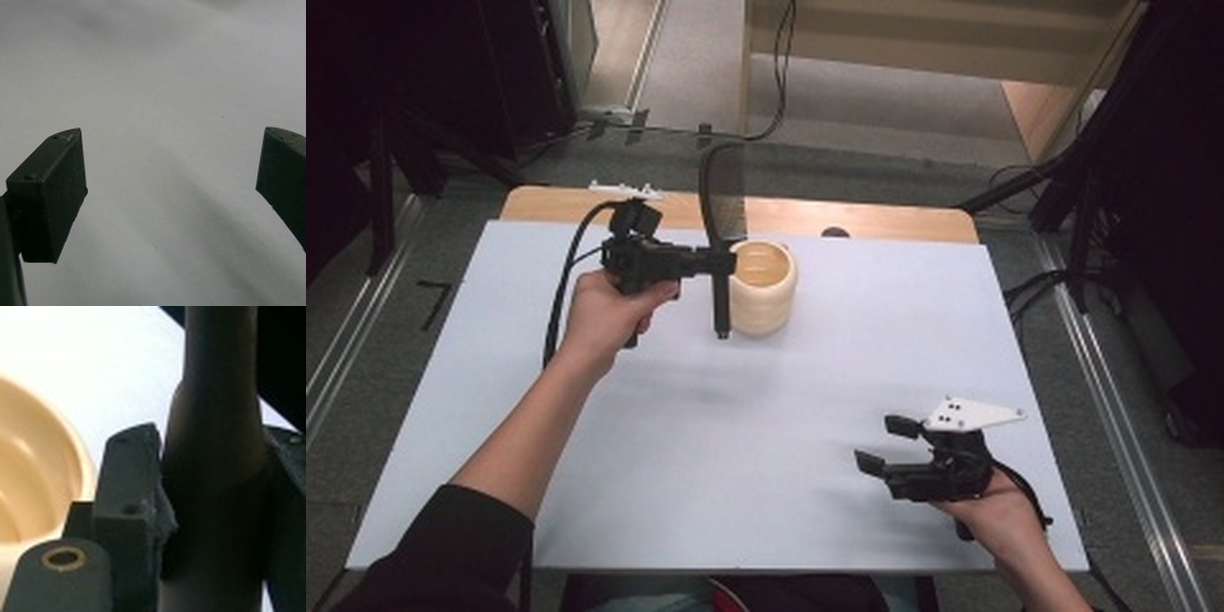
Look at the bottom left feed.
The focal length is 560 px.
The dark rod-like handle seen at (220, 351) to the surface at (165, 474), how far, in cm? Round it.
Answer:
2 centimetres
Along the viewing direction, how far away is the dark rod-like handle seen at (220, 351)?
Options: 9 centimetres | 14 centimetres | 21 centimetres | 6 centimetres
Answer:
9 centimetres
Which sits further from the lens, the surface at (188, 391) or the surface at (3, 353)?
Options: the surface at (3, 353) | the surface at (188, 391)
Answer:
the surface at (3, 353)
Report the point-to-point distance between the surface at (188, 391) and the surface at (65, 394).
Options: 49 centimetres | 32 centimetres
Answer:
32 centimetres
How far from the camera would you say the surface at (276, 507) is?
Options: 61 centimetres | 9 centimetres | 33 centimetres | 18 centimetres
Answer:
9 centimetres
